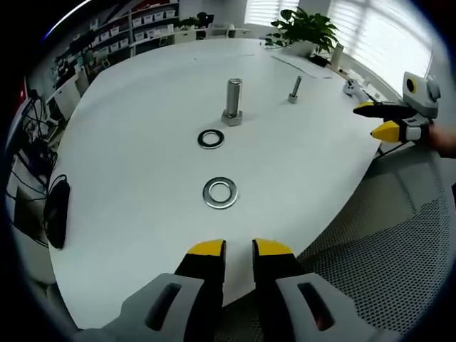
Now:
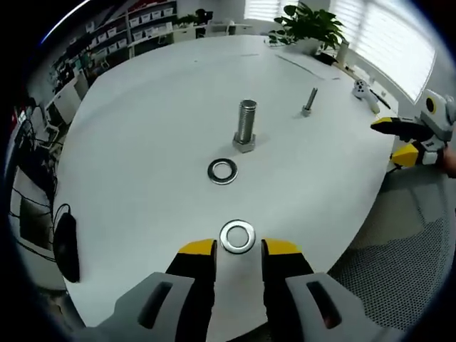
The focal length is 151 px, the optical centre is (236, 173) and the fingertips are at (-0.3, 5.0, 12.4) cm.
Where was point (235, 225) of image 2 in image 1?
[219, 182]
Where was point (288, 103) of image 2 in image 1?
[277, 93]
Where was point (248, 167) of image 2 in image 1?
[234, 137]
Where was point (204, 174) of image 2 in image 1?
[194, 141]
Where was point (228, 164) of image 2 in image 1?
[216, 133]
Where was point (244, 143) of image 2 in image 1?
[231, 117]
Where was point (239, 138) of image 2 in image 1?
[227, 113]
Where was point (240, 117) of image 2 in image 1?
[228, 92]
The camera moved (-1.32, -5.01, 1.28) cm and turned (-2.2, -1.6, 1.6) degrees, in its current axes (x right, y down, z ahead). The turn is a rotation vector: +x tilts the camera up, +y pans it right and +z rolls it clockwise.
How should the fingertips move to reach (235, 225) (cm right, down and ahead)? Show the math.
In image 1: (219, 182)
Lens distortion: small
Without the rotation = (219, 182) rotated by (2.2, 1.6, -1.6) degrees = (223, 177)
Parallax in y = 177 - 225 = -48 px
Pixels from centre = 177 - 173 = 4 px
Depth = (focal length * move down - pixels from centre * move ahead) / parallax = (151 * (-5.01) - 4 * 1.28) / (-48) = (-756.51 - 5.12) / (-48) = -761.63 / (-48) = 15.9 cm
Right of the camera: about -0.2 cm
Down from the camera: about 5.7 cm
From the fingertips = (right, down, depth) - fingertips = (-0.2, 5.7, 15.9) - (-0.3, 5.0, 12.4) = (0.1, 0.7, 3.5) cm
Would closing now pinch that exact spot? no
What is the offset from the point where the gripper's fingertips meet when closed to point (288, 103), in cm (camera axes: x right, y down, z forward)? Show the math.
In image 1: (277, 93)
Lens distortion: too large to triangulate
Depth by eye: about 27.3 cm
Right of the camera: about 10.7 cm
Down from the camera: about -14.3 cm
From the fingertips = (right, down, depth) - fingertips = (10.7, -14.3, 27.3) - (-0.3, 5.0, 12.4) = (11.0, -19.3, 14.9) cm
Would closing now pinch that exact spot? no
